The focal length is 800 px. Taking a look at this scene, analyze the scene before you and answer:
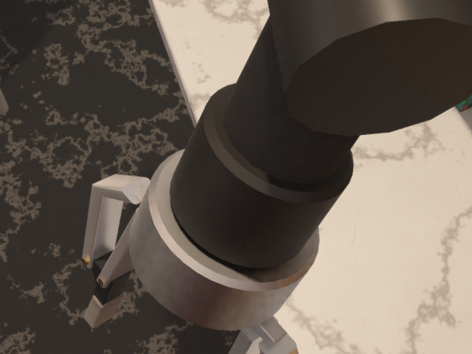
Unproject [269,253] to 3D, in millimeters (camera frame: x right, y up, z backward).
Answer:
(14, -31, -321)

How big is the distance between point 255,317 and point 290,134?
0.10 metres

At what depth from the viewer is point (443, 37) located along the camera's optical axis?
9.18 inches

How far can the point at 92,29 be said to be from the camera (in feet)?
5.72

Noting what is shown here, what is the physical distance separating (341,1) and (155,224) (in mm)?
138

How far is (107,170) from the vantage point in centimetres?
159.1

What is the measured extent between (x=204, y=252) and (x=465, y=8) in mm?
148

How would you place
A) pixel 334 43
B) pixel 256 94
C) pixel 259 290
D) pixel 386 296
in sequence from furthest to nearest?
pixel 386 296 → pixel 259 290 → pixel 256 94 → pixel 334 43

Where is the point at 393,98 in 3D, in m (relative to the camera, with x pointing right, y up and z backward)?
(0.052, 0.026, -0.261)

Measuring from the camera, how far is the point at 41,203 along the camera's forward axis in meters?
1.56

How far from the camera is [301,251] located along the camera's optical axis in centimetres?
34.7

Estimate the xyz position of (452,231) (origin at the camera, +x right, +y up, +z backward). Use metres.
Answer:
(0.207, -0.052, -0.763)

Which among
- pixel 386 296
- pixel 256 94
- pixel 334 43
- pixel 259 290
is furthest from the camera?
pixel 386 296

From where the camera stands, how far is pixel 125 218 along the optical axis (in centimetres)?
154.6

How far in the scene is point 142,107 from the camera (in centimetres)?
165.9

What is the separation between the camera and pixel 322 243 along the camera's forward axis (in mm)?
754

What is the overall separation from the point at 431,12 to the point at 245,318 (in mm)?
168

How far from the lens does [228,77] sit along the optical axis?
2.738 ft

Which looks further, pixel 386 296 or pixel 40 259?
pixel 40 259

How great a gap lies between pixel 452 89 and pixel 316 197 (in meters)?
0.07

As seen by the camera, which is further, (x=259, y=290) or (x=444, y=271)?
(x=444, y=271)

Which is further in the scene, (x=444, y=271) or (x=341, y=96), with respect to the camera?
(x=444, y=271)

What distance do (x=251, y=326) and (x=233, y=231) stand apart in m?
0.06
